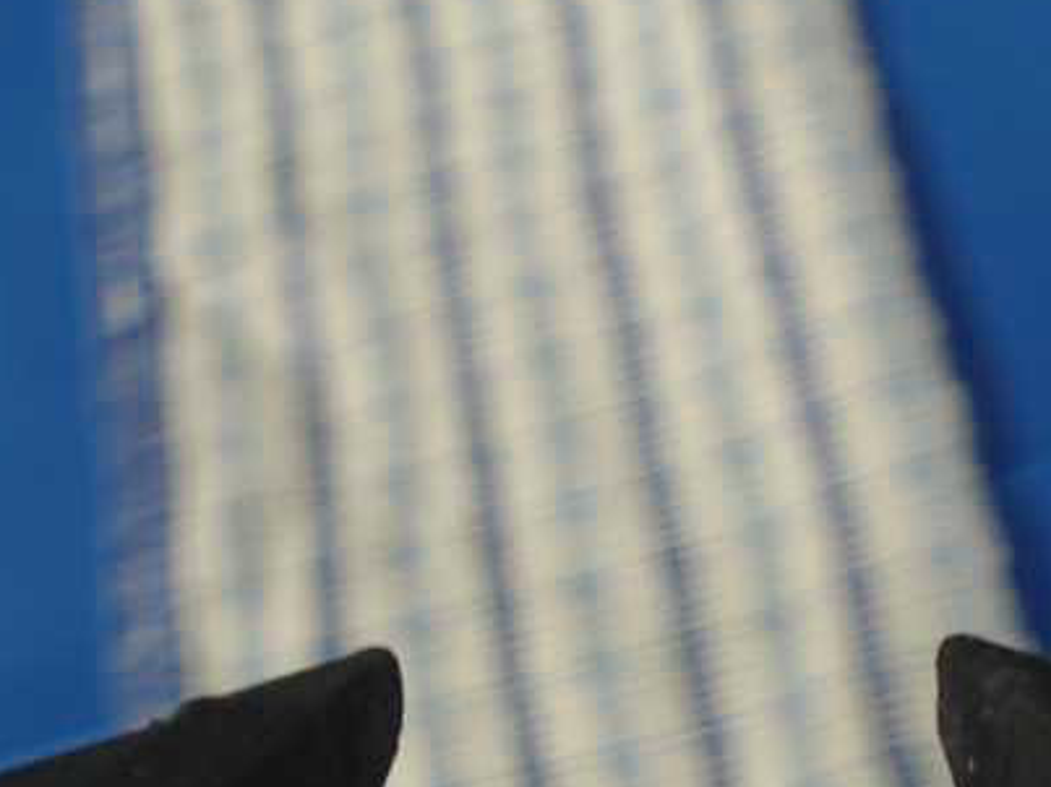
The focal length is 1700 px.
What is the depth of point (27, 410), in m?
0.28
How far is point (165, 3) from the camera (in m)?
0.30
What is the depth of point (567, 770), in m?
0.24
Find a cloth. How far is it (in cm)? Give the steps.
Location: (528, 368)
Opposite edges: (111, 572), (997, 530)
Apparent span = √((997 − 111)² + (572 − 530)²) = 887 px
Physical span ≈ 13.6 cm
Distance = focal length × physical span ÷ apparent span = 1700 × 13.6 ÷ 887 = 26.1 cm
